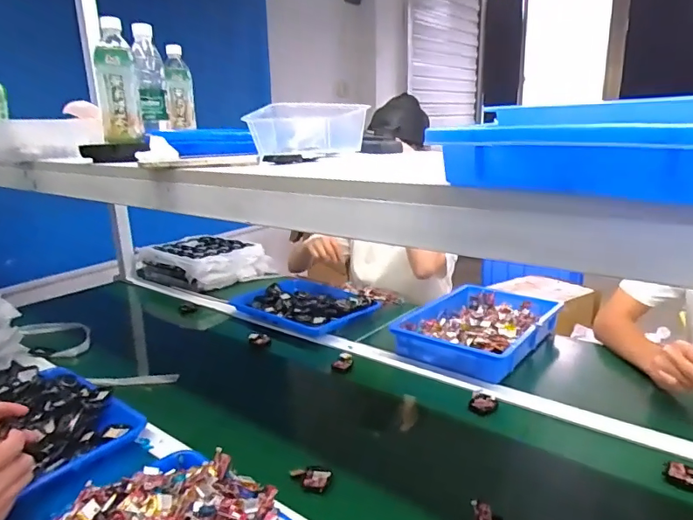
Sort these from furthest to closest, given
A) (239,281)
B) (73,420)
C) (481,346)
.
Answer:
(239,281), (481,346), (73,420)

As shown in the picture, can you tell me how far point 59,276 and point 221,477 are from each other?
165.9 cm

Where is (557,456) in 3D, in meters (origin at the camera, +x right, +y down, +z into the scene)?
(0.302, 0.282, 0.714)

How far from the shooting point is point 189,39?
1.717 meters

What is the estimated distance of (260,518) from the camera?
0.526 metres

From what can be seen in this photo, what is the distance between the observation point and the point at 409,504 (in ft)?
2.317

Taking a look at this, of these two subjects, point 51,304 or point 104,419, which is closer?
point 104,419

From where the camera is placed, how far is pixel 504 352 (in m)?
0.882

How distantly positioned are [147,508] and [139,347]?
1122 mm

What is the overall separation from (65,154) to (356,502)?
73.2 cm

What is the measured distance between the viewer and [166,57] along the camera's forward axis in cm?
97.7

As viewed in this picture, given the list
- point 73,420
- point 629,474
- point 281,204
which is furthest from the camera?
point 73,420

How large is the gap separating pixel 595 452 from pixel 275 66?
2152 mm

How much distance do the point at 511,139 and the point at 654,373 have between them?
25.69 inches

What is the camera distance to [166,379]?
0.912m

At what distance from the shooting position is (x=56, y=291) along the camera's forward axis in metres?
1.921

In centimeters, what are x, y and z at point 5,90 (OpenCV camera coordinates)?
(-83.0, -41.3, 120.3)

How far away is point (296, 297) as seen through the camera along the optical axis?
1.220 meters

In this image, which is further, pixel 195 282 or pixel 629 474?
pixel 195 282

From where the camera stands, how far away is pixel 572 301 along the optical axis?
2.438m

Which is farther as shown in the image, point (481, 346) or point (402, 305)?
point (402, 305)

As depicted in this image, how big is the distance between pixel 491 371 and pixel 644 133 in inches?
26.27

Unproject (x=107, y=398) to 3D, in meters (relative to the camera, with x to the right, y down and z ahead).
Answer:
(-0.390, 0.225, 0.806)
